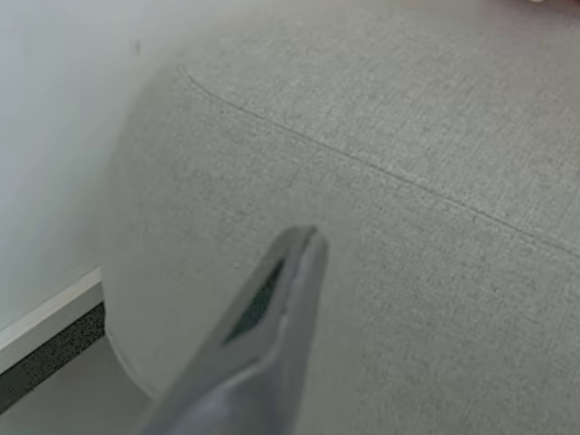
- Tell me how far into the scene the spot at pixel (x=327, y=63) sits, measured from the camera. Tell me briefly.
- Looks like 391 mm.
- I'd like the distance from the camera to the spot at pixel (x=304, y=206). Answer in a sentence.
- The depth is 361 mm.
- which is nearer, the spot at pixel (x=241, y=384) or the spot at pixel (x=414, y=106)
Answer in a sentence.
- The spot at pixel (x=241, y=384) is closer to the camera.
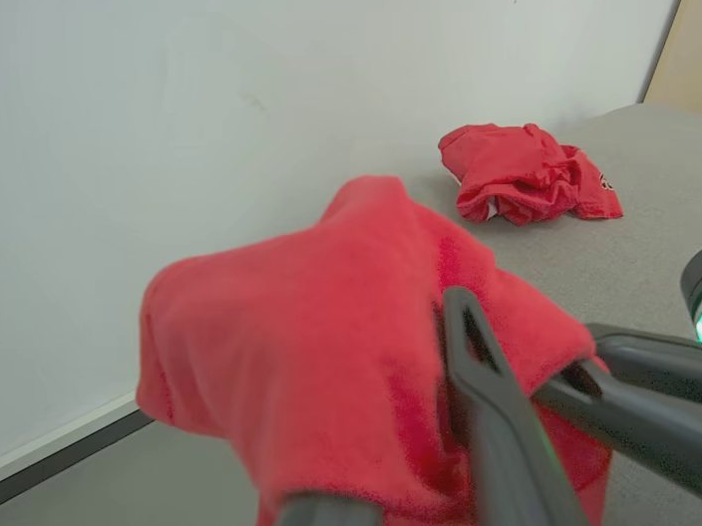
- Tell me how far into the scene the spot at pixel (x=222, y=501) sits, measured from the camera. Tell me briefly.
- Looks like 660 mm.
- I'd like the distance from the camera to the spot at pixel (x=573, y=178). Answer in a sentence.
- The depth is 553 mm.
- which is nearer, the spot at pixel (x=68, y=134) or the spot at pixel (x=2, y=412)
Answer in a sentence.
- The spot at pixel (x=68, y=134) is closer to the camera.
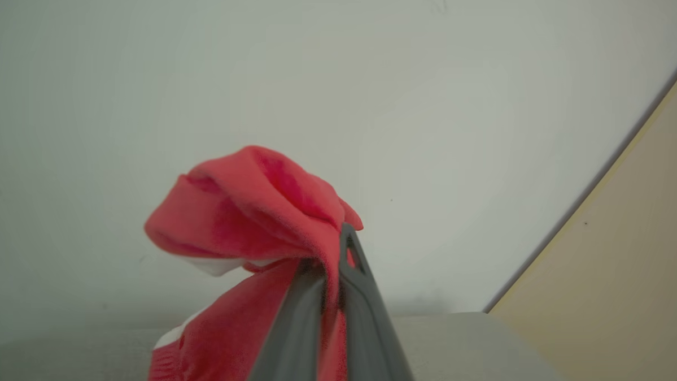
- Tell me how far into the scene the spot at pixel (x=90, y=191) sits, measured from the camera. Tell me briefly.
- Looks like 313 mm.
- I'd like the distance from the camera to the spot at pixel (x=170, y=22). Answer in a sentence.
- The depth is 273 mm.
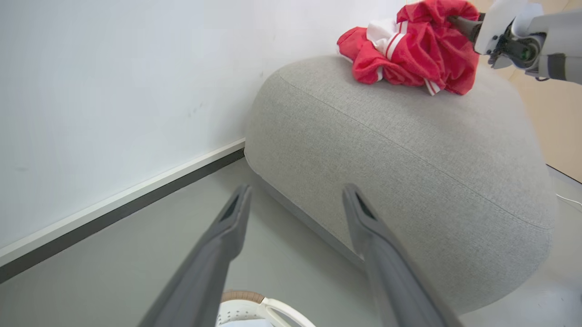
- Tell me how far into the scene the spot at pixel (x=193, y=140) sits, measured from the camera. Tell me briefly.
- Looks like 529 mm.
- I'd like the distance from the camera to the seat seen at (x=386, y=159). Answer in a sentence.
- The depth is 332 mm.
